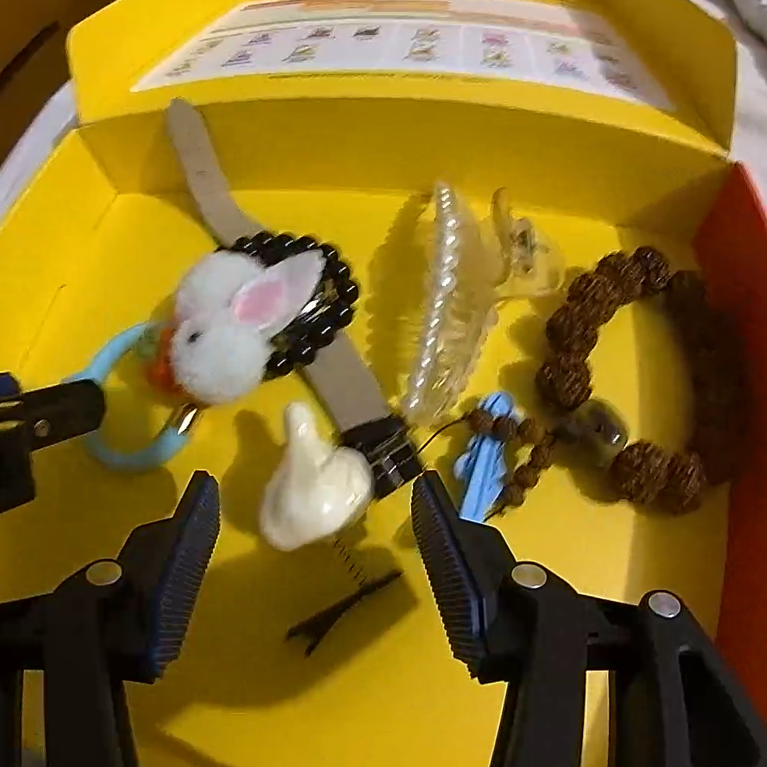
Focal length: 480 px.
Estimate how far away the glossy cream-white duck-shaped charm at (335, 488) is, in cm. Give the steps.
True size ≈ 2.8 cm
Opposite edges: (274, 471), (371, 498)
Size in pixels = √((371 − 274)² + (498 − 471)²) = 101 px
Distance = focal length × true size ÷ size in pixels = 480 × 2.8 ÷ 101 = 13.3 cm
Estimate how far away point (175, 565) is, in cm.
8.1
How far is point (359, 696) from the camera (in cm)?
12.2
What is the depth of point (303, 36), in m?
0.230
